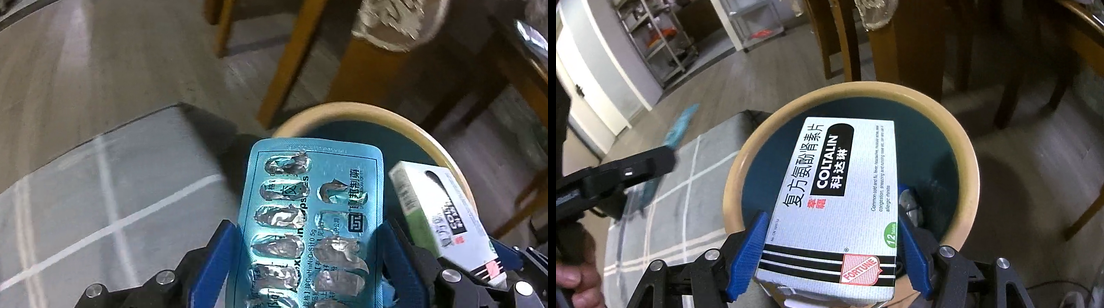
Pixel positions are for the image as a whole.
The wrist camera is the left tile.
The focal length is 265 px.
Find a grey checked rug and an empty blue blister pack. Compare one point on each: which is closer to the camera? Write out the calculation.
Grey checked rug: at (97, 222), depth ≈ 18.3 cm
Empty blue blister pack: at (308, 240), depth ≈ 11.0 cm
Depths: 11.0 < 18.3
Closer: empty blue blister pack
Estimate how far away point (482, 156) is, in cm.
80.5
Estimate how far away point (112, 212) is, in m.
0.193
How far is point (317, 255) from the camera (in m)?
0.107
